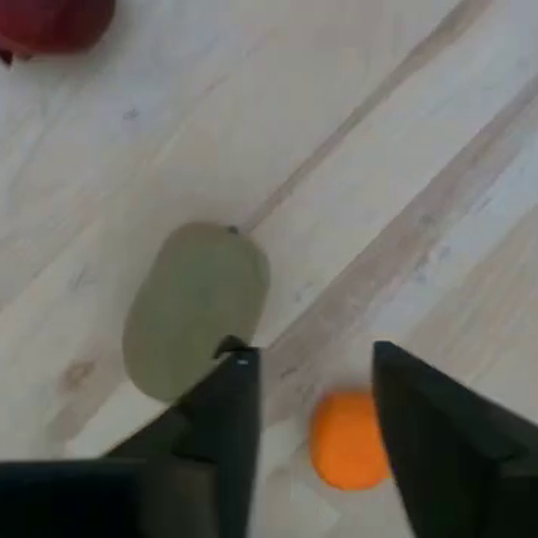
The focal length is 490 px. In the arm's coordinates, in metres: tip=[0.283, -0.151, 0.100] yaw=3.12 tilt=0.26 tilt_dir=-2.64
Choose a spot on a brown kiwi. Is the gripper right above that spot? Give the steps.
Brown kiwi: at (195, 305)
Going straight down, the gripper lands at: (243, 270)
Error right in the picture ≈ -0.021 m
Error up in the picture ≈ -0.009 m
Picture right, in the arm's axes = (cos(yaw), sin(yaw)) = (cos(3.12), sin(3.12)) = (-1.000, 0.022)
Picture up, in the arm's axes = (-sin(yaw), cos(yaw)) = (-0.022, -1.000)
Move = error right × picture right + error up × picture up = -0.021 × (-1.000, 0.022) + (-0.009) × (-0.022, -1.000) = (0.021, 0.009) m
Goal = tip + move = (0.283, -0.151) + (0.021, 0.009) = (0.304, -0.142) m
Distance to move = √(0.021² + 0.009²) = 0.023 m
Lined up (within 0.02 m)? 0.023 ≥ 0.02, so no
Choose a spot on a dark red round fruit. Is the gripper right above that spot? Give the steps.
Dark red round fruit: at (44, 23)
Going straight down, the gripper lands at: (243, 270)
Error right in the picture ≈ -0.064 m
Error up in the picture ≈ 0.086 m
Picture right, in the arm's axes = (cos(yaw), sin(yaw)) = (cos(3.12), sin(3.12)) = (-1.000, 0.022)
Picture up, in the arm's axes = (-sin(yaw), cos(yaw)) = (-0.022, -1.000)
Move = error right × picture right + error up × picture up = -0.064 × (-1.000, 0.022) + 0.086 × (-0.022, -1.000) = (0.062, -0.087) m
Goal = tip + move = (0.283, -0.151) + (0.062, -0.087) = (0.345, -0.238) m
Distance to move = √(0.062² + (-0.087)²) = 0.107 m
Lined up (within 0.02 m)? 0.107 ≥ 0.02, so no
